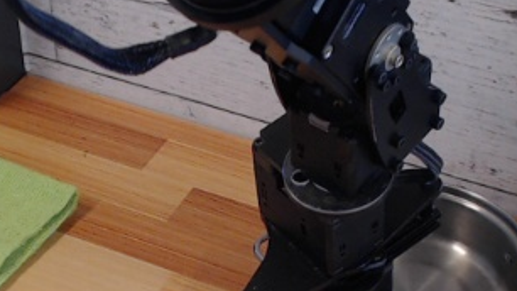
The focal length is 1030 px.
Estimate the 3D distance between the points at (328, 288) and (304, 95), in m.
0.094
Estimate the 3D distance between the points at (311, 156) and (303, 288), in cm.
6.0
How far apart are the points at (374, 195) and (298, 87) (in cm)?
4.7
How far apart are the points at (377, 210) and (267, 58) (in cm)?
8.2
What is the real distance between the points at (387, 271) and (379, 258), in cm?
0.7
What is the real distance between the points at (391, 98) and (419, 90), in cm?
2.0
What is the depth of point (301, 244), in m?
0.406
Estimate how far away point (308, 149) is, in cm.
35.9
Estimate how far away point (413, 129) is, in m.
0.352
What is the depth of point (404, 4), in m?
0.308
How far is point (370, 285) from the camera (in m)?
0.425
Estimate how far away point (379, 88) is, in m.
0.313
